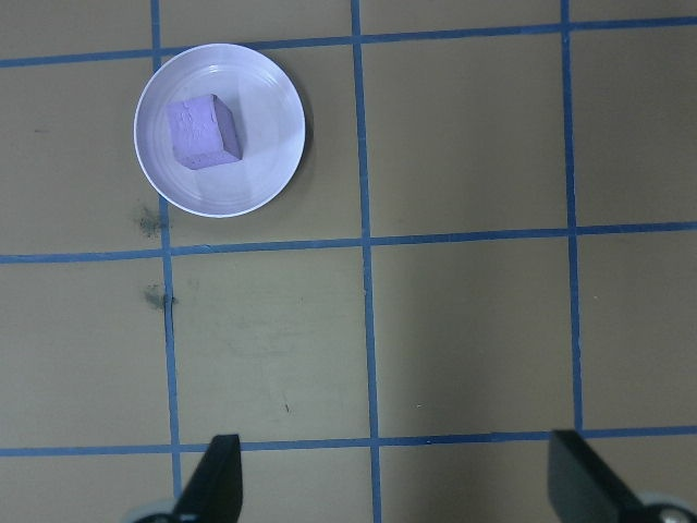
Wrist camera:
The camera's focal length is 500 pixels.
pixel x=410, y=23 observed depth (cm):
59
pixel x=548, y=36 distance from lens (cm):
59
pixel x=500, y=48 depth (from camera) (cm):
59
